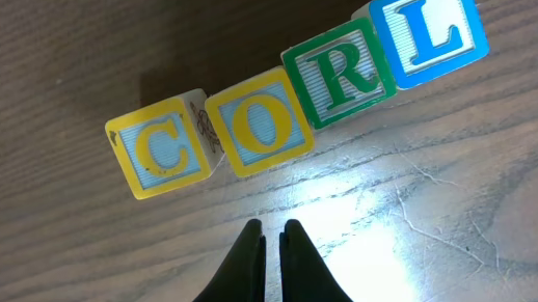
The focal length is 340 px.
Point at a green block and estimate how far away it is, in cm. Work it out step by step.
Pixel: (337, 67)
Endpoints: (296, 92), (383, 53)
Size in the image = √((383 − 296)² + (92 − 53)²) = 95 px
Actual size ≈ 3.0 cm
Distance from the camera = focal length × actual size ÷ size in the image = 340 × 3.0 ÷ 95 = 10.7 cm
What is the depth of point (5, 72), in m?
0.144
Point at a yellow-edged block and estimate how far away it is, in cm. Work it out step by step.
Pixel: (253, 109)
Endpoints: (242, 82), (278, 163)
Size in the image = √((278 − 242)² + (163 − 82)²) = 89 px
Actual size ≈ 3.0 cm
Distance from the camera = focal length × actual size ÷ size in the image = 340 × 3.0 ÷ 89 = 11.5 cm
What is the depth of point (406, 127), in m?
0.139
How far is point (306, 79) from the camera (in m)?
0.108
